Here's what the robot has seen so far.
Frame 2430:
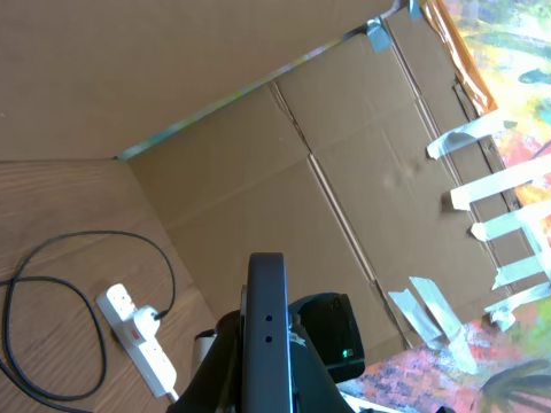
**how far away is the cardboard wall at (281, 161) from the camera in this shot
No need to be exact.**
Roughly 981 mm

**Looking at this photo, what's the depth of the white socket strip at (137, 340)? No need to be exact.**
Roughly 615 mm

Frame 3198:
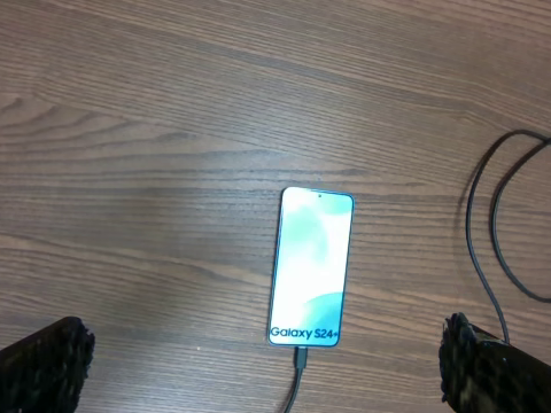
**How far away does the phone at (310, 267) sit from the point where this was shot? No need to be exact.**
Roughly 377 mm

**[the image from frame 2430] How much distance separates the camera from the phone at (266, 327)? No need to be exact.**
Roughly 66 mm

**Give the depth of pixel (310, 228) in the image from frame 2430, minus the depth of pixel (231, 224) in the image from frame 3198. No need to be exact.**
631 mm

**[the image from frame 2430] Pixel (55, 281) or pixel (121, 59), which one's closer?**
Pixel (121, 59)

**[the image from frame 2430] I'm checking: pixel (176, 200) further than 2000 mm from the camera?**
No

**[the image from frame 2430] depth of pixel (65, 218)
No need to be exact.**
Roughly 646 mm

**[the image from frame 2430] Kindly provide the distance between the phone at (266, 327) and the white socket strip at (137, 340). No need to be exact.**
Roughly 628 mm

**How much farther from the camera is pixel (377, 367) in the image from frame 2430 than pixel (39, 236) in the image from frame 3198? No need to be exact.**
718 mm

